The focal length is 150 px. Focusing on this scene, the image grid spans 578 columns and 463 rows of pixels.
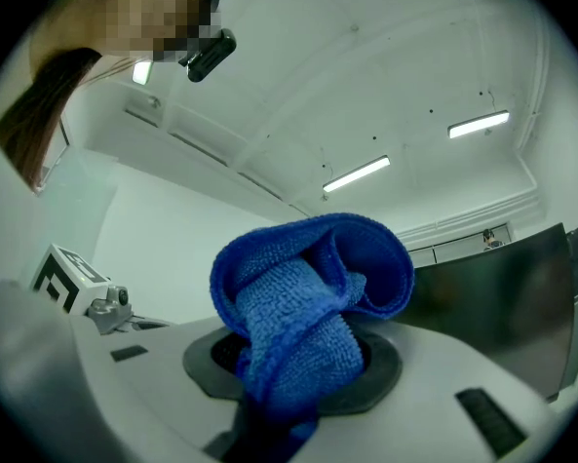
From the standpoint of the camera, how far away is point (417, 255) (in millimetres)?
2522

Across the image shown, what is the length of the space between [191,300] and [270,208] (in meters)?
2.441

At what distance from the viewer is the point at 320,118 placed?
75.89 inches

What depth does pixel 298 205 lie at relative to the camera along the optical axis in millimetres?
4011

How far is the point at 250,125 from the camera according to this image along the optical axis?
2090mm

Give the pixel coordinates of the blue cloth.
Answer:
(303, 304)

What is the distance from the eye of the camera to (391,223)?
282.2cm

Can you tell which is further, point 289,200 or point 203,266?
point 289,200

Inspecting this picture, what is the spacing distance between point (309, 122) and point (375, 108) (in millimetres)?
1037

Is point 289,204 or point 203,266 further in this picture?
point 289,204

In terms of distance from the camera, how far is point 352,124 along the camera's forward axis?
6.362ft

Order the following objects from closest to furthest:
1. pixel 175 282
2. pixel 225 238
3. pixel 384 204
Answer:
pixel 175 282
pixel 225 238
pixel 384 204

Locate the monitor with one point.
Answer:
(493, 300)

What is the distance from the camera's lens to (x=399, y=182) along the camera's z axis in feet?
8.963

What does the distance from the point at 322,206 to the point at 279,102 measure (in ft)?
8.914

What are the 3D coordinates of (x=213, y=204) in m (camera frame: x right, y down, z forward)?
(-1.214, -0.445, 2.229)

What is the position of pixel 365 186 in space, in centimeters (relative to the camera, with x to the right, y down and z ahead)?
(173.1, -103.2, 307.5)

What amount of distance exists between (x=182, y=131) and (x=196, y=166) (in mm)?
761

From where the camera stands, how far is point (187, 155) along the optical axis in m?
2.247
